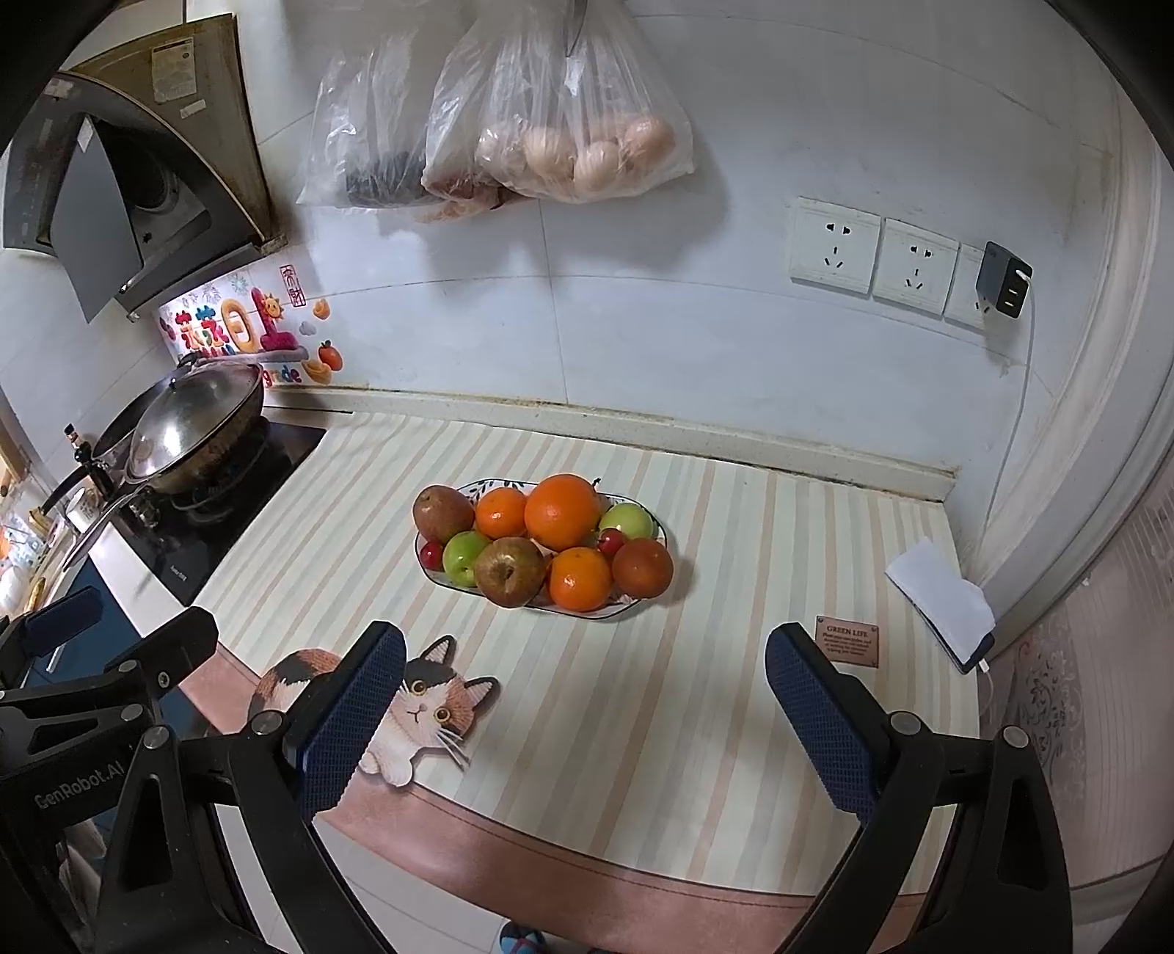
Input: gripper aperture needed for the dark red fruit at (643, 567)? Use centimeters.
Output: About 5.5 cm.
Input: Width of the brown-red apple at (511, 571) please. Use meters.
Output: I'd estimate 0.064 m.
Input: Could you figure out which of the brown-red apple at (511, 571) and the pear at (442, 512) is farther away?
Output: the pear
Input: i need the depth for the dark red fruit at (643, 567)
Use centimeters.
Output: 38.7 cm, roughly.
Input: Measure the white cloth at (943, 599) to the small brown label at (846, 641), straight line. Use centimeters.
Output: I'd say 13.7 cm.
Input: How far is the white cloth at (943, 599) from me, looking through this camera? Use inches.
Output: Depth: 14.6 in.
